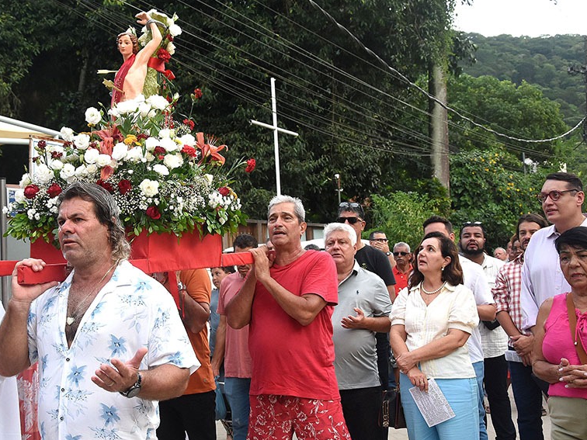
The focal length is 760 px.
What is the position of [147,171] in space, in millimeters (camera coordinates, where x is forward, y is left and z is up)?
(4308, 825, 271)

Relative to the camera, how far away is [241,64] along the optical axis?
22.7 metres

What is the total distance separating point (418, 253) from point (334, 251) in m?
0.72

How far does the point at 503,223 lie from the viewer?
29.4 m

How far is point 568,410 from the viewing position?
16.1ft

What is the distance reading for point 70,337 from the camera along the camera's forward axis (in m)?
3.54

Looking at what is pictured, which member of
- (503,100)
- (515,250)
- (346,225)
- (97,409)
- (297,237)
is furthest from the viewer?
(503,100)

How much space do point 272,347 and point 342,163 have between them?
64.4 ft

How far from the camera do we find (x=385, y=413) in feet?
20.9

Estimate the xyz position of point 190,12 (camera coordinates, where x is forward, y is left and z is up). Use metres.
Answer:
(23.59, 3.18, 6.40)

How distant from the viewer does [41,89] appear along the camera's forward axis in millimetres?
25634

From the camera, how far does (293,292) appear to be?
5416 mm

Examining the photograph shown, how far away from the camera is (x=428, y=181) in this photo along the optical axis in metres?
29.8

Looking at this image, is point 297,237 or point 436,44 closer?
point 297,237

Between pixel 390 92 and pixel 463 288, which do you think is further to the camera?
pixel 390 92

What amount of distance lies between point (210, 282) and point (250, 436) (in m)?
1.53

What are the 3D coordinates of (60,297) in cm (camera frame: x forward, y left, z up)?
(365, 111, -37)

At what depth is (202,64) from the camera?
75.8 ft

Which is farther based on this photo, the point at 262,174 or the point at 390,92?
the point at 390,92

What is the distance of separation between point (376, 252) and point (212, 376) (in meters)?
2.17

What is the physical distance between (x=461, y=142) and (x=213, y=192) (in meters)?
40.0

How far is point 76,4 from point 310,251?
19.9 m

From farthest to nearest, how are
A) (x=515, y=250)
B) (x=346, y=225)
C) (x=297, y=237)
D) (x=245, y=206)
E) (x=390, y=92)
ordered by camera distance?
1. (x=390, y=92)
2. (x=245, y=206)
3. (x=515, y=250)
4. (x=346, y=225)
5. (x=297, y=237)
